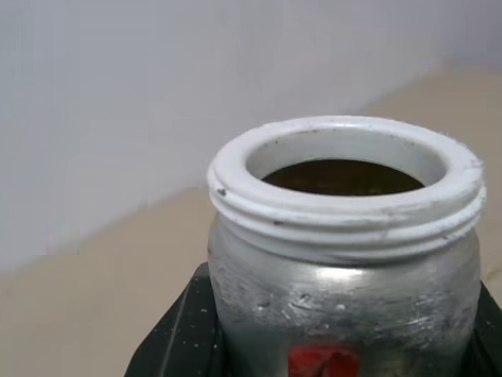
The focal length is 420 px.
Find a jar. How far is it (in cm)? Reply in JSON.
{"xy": [348, 293], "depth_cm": 5.5}
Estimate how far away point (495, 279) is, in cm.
29.0
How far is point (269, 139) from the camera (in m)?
0.07
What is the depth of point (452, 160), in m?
0.06
